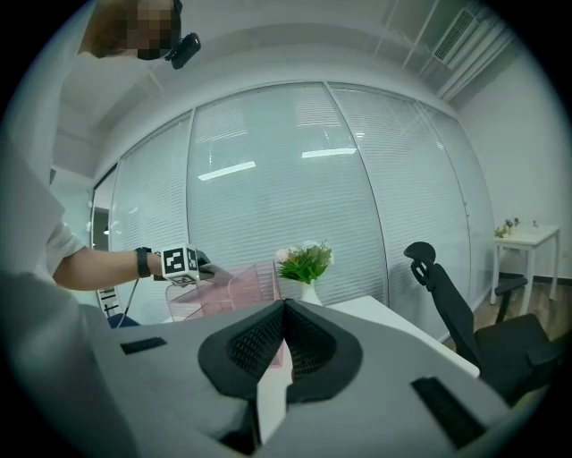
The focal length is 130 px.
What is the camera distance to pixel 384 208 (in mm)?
677

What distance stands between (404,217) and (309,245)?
2.184 ft

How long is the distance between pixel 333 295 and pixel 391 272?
0.374m

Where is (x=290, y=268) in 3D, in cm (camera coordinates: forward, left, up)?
(51.5, -1.4, -15.7)

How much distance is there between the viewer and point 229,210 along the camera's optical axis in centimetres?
69.5

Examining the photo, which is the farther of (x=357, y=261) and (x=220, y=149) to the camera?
(x=220, y=149)

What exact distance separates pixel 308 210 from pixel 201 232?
1.983 feet

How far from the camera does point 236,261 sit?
668 mm

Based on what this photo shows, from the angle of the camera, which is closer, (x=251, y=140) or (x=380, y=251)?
(x=380, y=251)

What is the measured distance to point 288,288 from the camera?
633mm

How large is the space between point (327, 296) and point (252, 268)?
1.337ft

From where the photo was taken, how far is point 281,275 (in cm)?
52.6

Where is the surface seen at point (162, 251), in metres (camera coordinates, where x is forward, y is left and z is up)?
(0.238, 0.279, -0.052)

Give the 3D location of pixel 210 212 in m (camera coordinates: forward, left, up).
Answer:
(0.697, 0.427, 0.091)

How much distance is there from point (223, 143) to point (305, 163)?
1.769 ft

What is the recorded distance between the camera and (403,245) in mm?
657

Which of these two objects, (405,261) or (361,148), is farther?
(361,148)

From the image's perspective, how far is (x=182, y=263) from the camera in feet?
0.796

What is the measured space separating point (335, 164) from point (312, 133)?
25.1 cm

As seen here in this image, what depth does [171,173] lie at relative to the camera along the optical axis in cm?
73.8

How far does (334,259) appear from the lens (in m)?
0.657
